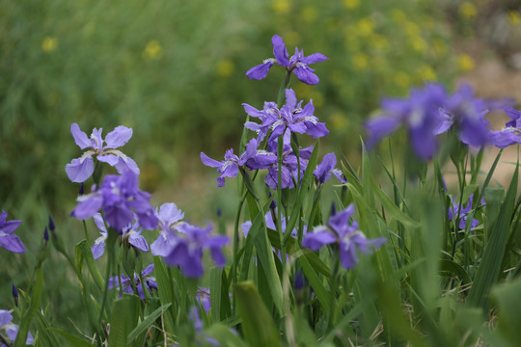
| object width the green leaf at (494, 250) | 2.4 centimetres |
| which farther the purple flower cluster at (432, 119) or the green leaf at (494, 250) | the green leaf |
| the purple flower cluster at (432, 119) / the green leaf at (494, 250) distance | 35.5 centimetres |
